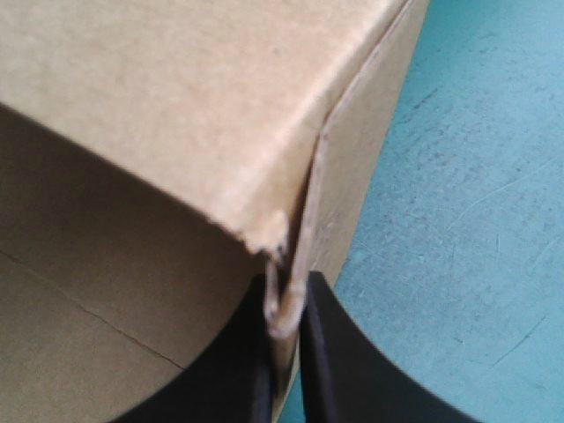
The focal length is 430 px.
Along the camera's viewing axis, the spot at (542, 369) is 9.1 inches out.
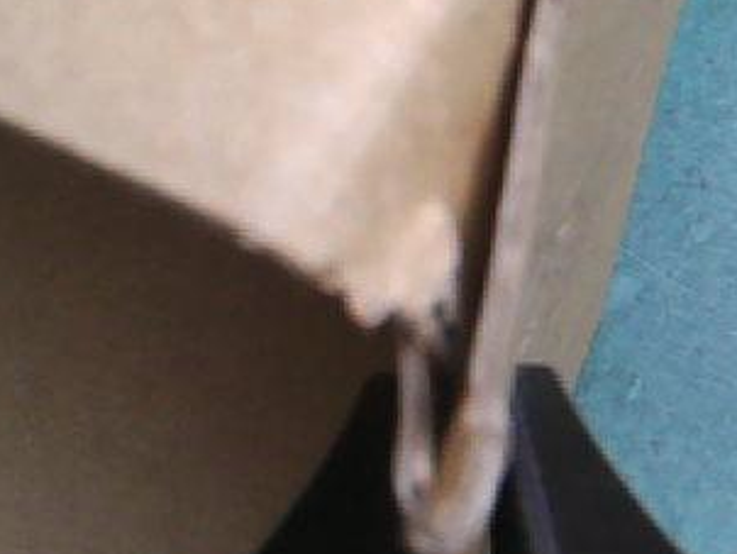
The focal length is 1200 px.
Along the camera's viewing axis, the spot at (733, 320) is 9.9 inches out.
